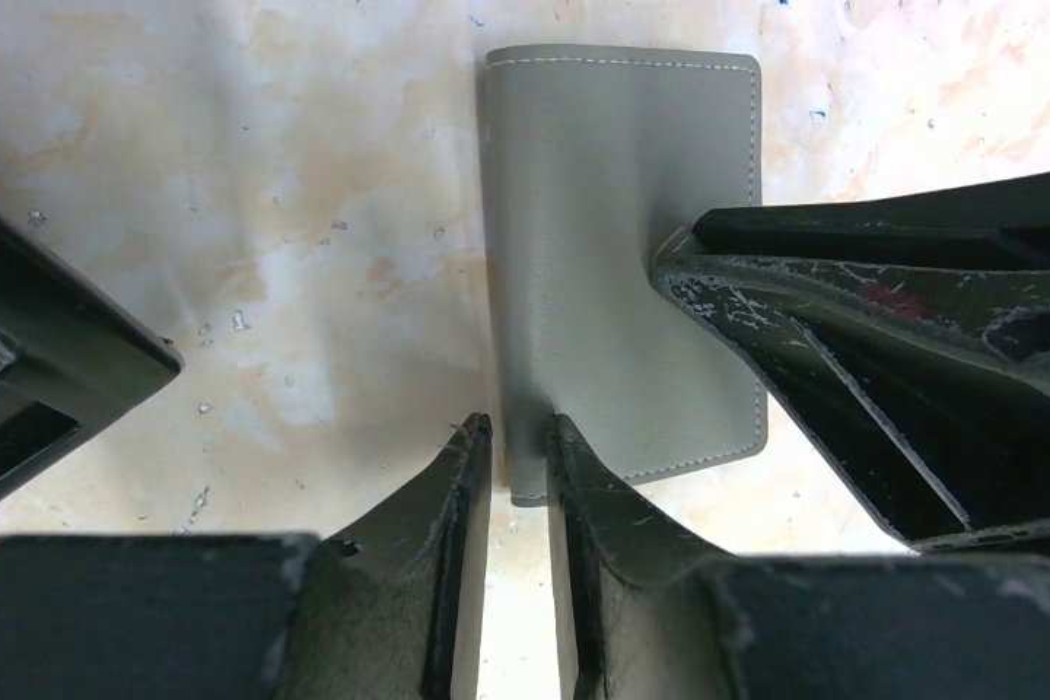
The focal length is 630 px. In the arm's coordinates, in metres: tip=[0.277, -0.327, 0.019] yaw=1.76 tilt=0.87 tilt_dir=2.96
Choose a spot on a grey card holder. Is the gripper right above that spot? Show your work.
Grey card holder: at (623, 124)
Where the gripper would land: (510, 428)
Gap right in the picture ≈ 0.025 m
Gap up in the picture ≈ 0.073 m
Picture right, in the arm's axes = (cos(yaw), sin(yaw)) = (cos(1.76), sin(1.76)) = (-0.188, 0.982)
Picture up, in the arm's axes = (-sin(yaw), cos(yaw)) = (-0.982, -0.188)
Move = gap right × picture right + gap up × picture up = 0.025 × (-0.188, 0.982) + 0.073 × (-0.982, -0.188) = (-0.076, 0.011) m
Goal = tip + move = (0.277, -0.327) + (-0.076, 0.011) = (0.201, -0.316) m
Length of the move = √((-0.076)² + 0.011²) = 0.077 m
Lined up (within 0.02 m)? 0.077 ≥ 0.02, so no
